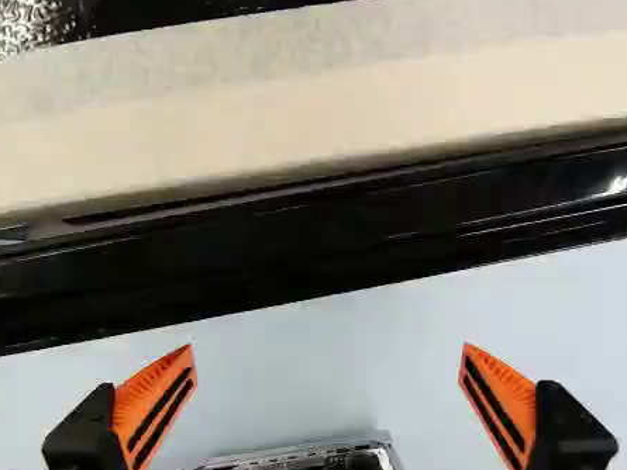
1. Distance, the spot at pixel (40, 356) to the spot at pixel (317, 386) (inches)? Use a full sentence.
Measured in 3D, the distance from the spot at pixel (40, 356) to the spot at pixel (317, 386) is 29.7 inches.
2. What's the z-distance of the spot at pixel (396, 331) from the camera (inches)? Use a full sentence.
The picture puts the spot at pixel (396, 331) at a depth of 35.2 inches.
3. How far back from the lens is the spot at pixel (623, 391) (inches)? Use a full sentence.
Measured from the camera, the spot at pixel (623, 391) is 35.0 inches away.
